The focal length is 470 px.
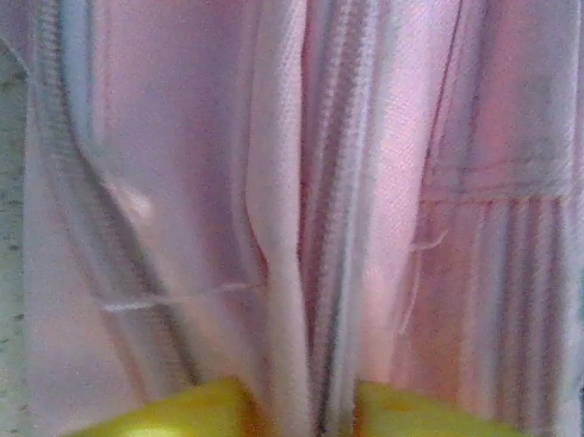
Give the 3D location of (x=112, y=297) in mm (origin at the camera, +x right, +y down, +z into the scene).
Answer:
(-38, 17, 97)

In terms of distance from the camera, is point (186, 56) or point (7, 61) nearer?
point (186, 56)

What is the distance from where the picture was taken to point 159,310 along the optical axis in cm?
9.6

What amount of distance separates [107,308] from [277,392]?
0.042m

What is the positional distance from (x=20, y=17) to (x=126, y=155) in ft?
0.203

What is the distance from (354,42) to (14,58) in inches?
3.69

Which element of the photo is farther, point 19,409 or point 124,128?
point 19,409

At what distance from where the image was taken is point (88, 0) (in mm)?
90

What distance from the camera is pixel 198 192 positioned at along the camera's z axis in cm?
9.8

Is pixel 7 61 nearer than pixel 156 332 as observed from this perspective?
No

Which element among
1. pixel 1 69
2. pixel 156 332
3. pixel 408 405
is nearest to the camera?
pixel 408 405

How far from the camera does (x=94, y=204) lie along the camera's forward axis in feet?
0.313

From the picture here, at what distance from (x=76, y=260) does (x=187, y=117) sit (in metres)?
0.038

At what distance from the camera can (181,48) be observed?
0.320ft

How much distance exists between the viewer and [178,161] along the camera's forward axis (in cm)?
9.8

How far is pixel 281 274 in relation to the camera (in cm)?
8.4

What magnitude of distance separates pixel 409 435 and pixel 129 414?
4.4cm

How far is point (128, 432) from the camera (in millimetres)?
69

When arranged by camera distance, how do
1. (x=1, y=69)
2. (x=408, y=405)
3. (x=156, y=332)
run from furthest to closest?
(x=1, y=69)
(x=156, y=332)
(x=408, y=405)

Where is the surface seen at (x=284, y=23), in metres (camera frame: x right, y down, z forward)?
(-0.001, -0.034, 0.083)

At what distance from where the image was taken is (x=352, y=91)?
8.7cm

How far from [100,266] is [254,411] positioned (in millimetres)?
44

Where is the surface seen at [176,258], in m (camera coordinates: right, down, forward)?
(-0.024, 0.008, 0.096)
